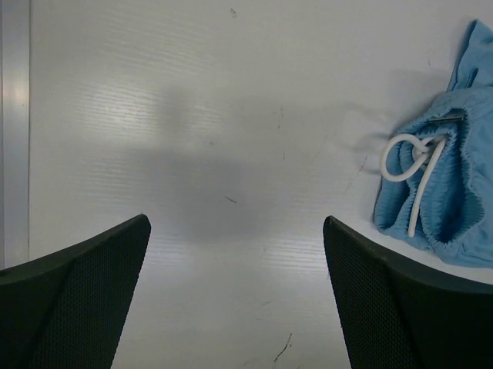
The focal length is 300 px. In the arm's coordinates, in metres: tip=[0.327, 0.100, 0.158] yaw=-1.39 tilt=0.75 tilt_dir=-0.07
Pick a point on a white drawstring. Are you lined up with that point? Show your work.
White drawstring: pixel (415, 166)
Where the gripper would land if it went straight down: (205, 180)
Gap right in the picture ≈ 0.201 m
Gap up in the picture ≈ 0.015 m
Picture right, in the arm's axes = (cos(yaw), sin(yaw)) = (cos(-1.39), sin(-1.39)) = (0.180, -0.984)
Picture up, in the arm's axes = (-sin(yaw), cos(yaw)) = (0.984, 0.180)
Move = gap right × picture right + gap up × picture up = 0.201 × (0.180, -0.984) + 0.015 × (0.984, 0.180) = (0.051, -0.195) m
New position = tip + move = (0.327, 0.100) + (0.051, -0.195) = (0.378, -0.095) m
Distance to move = √(0.051² + (-0.195)²) = 0.202 m
Lined up (within 0.02 m)? 0.202 ≥ 0.02, so no
